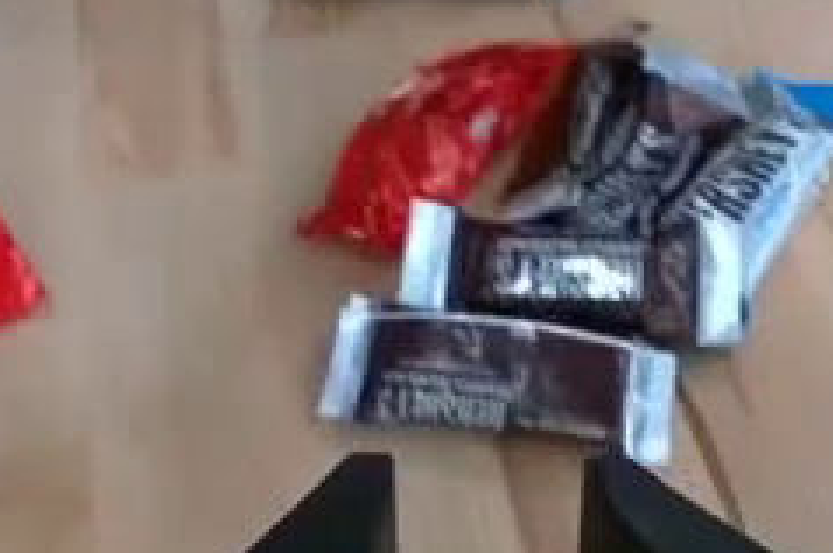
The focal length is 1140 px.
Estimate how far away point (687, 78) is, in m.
0.301
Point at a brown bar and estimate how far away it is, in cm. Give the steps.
Pixel: (502, 379)
Edges: (329, 356), (672, 404)
Apparent size = √((672 − 329)² + (404 − 356)²) = 346 px
Physical size ≈ 7.6 cm
Distance = focal length × physical size / apparent size = 1140 × 7.6 / 346 = 25.0 cm
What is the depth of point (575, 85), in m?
0.297
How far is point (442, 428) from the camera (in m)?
0.253
